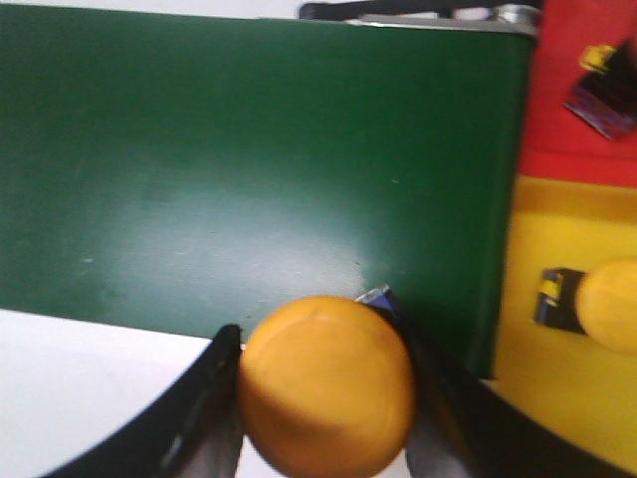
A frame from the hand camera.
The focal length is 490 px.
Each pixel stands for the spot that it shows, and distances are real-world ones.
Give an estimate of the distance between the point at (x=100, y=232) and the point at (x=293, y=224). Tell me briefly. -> Around 90 mm.
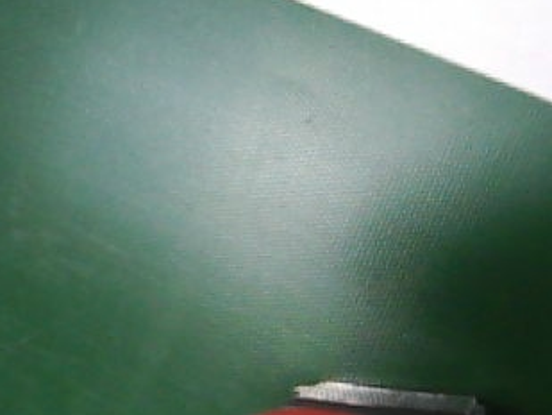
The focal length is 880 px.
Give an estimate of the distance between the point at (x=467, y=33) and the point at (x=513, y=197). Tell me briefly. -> Around 87 mm.
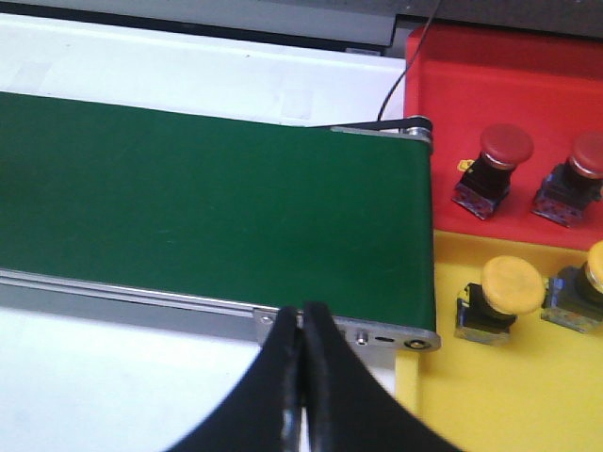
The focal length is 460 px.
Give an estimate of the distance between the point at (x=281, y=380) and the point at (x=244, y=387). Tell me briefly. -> Around 6 mm.
